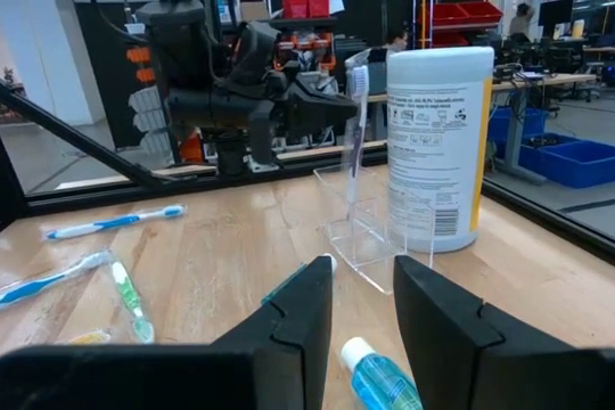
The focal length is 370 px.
(1) How far do you have to raise or lower the gripper, in its own frame, to point straight at the white cap @ x=355, y=349 (centimetres)? Tell me briefly.
Solution: Around 14.0cm down, I think.
(2) Please estimate how far the white cap @ x=355, y=349 lies ahead of the gripper tips along its pointing axis. I need it in centimetres. Tell me briefly.
Solution: About 12.4cm.
